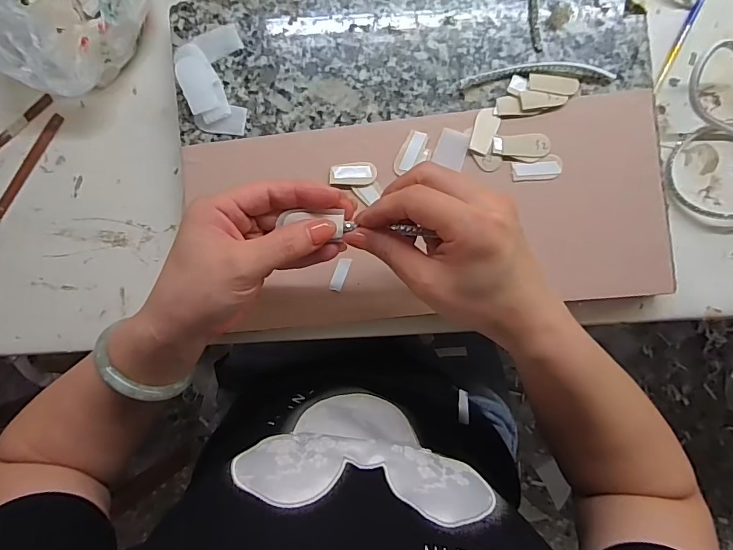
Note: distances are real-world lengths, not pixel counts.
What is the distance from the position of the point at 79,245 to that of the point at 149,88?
0.156 metres

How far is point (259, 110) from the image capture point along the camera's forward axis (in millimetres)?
359

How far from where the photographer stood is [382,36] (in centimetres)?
35.8

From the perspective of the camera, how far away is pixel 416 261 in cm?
25.8

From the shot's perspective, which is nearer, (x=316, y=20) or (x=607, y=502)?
(x=607, y=502)

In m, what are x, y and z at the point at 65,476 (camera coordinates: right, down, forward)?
(-0.212, 0.142, 0.297)

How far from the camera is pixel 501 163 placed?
354mm

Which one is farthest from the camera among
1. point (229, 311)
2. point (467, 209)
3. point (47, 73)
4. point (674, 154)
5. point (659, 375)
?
point (659, 375)

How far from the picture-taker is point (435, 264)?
25.1 cm

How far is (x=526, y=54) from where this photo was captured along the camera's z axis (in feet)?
1.171

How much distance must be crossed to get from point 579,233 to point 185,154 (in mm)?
326

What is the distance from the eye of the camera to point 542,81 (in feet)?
1.158

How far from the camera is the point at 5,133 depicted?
38.5cm

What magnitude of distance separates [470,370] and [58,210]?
43.0 centimetres

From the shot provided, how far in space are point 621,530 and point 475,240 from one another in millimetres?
237

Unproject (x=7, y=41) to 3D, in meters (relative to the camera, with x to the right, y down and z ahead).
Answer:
(-0.296, -0.193, 0.346)

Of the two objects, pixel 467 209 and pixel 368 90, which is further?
pixel 368 90

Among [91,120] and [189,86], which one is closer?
[189,86]

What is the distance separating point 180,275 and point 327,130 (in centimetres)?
17.9

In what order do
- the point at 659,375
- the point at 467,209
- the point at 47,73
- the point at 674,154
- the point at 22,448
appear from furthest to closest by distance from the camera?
the point at 659,375, the point at 674,154, the point at 47,73, the point at 22,448, the point at 467,209

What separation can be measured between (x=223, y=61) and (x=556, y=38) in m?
0.268

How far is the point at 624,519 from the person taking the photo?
31.3 centimetres

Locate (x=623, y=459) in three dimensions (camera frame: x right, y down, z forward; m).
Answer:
(0.171, 0.123, 0.307)
